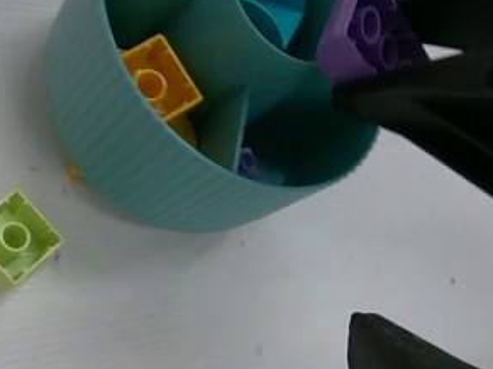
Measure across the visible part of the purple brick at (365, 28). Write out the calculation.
Actual size ≈ 3.6 cm
Edge pixels: (316, 58), (399, 8)
Apparent size = sqrt((399 - 316)^2 + (58 - 8)^2) = 97 px
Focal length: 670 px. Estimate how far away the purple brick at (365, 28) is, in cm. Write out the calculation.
Depth = focal length * actual size / apparent size = 670 * 3.6 / 97 = 24.9 cm
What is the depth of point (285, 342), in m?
0.366
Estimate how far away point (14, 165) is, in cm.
31.6
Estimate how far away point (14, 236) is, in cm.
29.1
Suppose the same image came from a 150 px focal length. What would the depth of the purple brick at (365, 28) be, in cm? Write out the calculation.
Depth = focal length * actual size / apparent size = 150 * 3.6 / 97 = 5.6 cm
